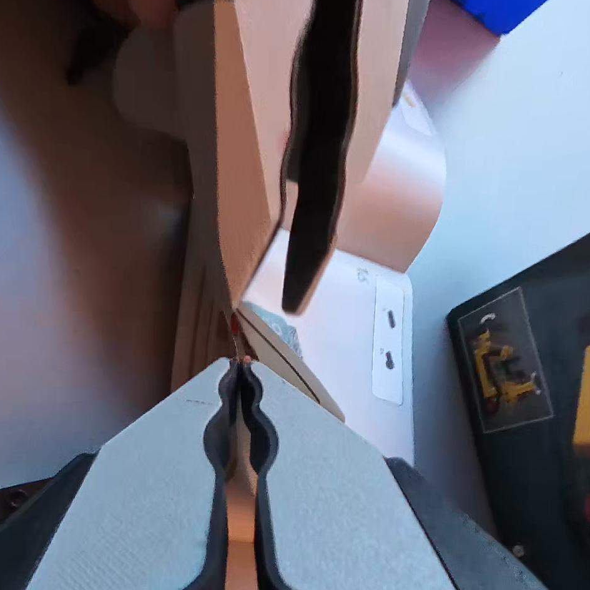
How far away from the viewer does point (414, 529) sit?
3.01 inches

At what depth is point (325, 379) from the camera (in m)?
0.19

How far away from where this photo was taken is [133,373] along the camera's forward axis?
15.7 cm

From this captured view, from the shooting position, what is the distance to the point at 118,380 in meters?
0.15

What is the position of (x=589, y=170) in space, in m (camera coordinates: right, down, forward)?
(0.184, -0.070, 0.370)

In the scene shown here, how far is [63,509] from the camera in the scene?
0.242 ft

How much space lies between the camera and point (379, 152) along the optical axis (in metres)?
0.22

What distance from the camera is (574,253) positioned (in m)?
0.20

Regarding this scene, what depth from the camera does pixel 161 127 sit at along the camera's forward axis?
0.14 m

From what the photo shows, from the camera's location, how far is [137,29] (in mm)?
149
